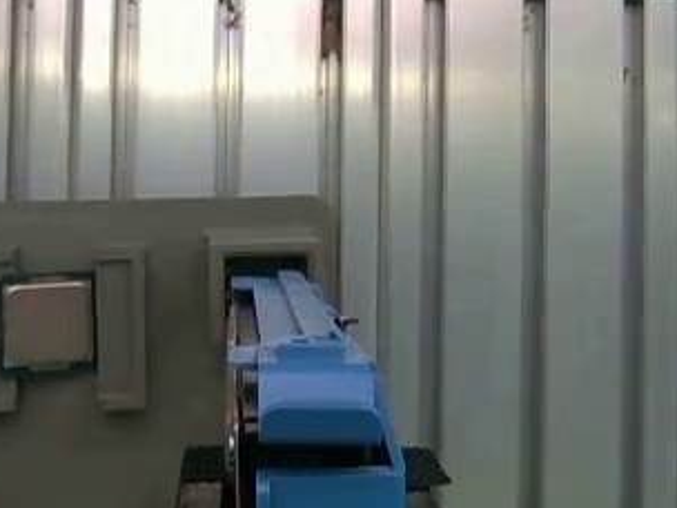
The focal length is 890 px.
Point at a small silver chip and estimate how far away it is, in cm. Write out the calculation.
Location: (45, 317)
Edges: (1, 324), (92, 324)
Size in the image = 92 - 1 = 91 px
Physical size: about 3.2 cm
Distance = focal length * physical size / size in the image = 890 * 3.2 / 91 = 31.3 cm
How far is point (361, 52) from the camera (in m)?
0.345
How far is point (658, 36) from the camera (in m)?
0.349
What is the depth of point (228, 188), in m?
0.342
